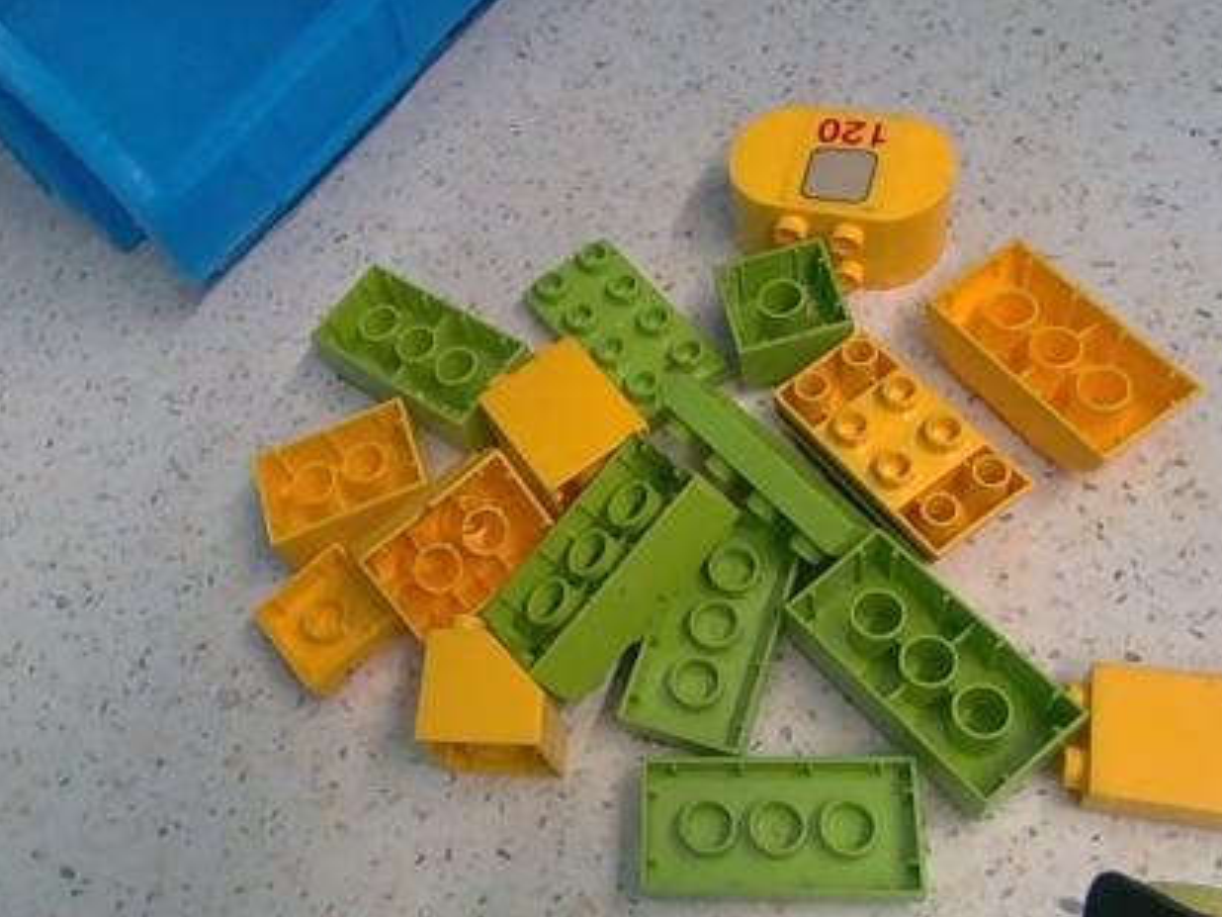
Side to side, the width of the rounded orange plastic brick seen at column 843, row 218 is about 0.060 m.
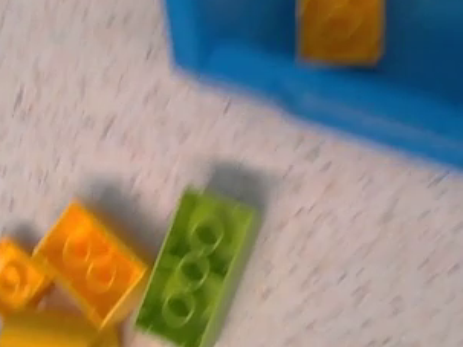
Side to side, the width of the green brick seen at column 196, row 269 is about 0.035 m.
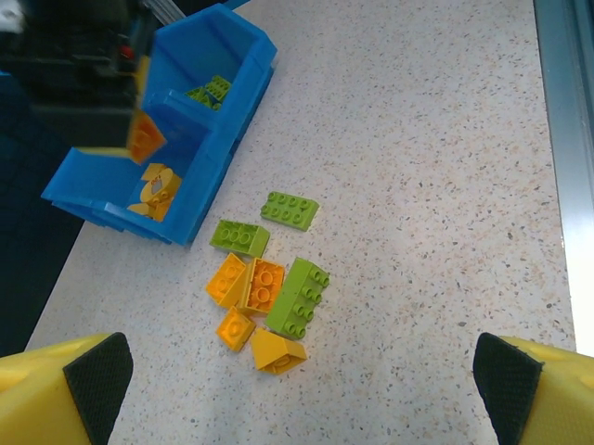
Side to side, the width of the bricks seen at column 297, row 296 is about 0.033 m.
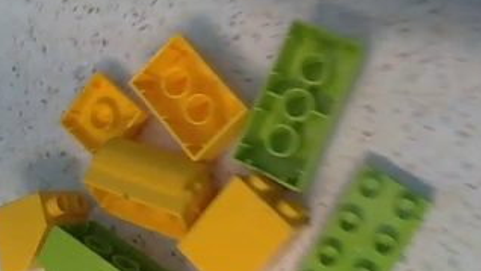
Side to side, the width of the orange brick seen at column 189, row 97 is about 0.031 m.
